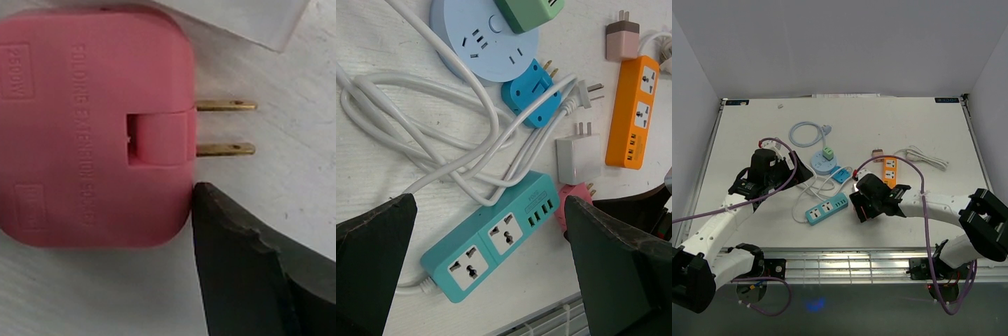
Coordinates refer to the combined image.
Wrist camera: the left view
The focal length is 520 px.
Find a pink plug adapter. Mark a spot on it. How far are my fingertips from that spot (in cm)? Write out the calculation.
Where the fingertips would meet: pixel (85, 195), depth: about 14.9 cm
Pink plug adapter: pixel (81, 137), depth: about 13.3 cm
Forward = object depth - fingertip depth = 13.3 - 14.9 = -1.6 cm
Right of the fingertips: about 0.0 cm
Down from the fingertips: about -1.7 cm
Straight-line distance = sqrt(forward^2 + right^2 + down^2) = sqrt((-1.6)^2 + 0.0^2 + (-1.7)^2) = 2.3 cm
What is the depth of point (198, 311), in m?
0.171
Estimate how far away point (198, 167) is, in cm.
15.2
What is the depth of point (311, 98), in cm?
14.2
